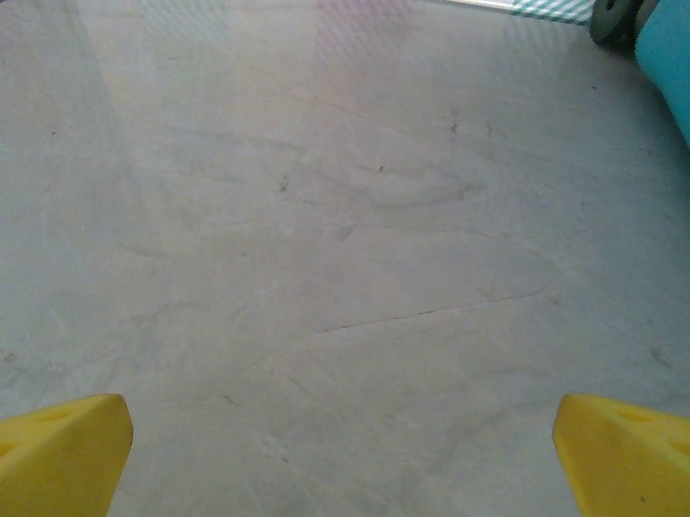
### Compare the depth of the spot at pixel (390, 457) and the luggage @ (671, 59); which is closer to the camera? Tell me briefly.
The spot at pixel (390, 457) is the nearer one.

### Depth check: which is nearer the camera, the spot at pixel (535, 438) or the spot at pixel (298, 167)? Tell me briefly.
The spot at pixel (535, 438) is the nearer one.

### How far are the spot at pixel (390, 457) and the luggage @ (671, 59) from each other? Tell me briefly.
About 28.3 centimetres.

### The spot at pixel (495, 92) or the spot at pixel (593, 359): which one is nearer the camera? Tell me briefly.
Closer: the spot at pixel (593, 359)

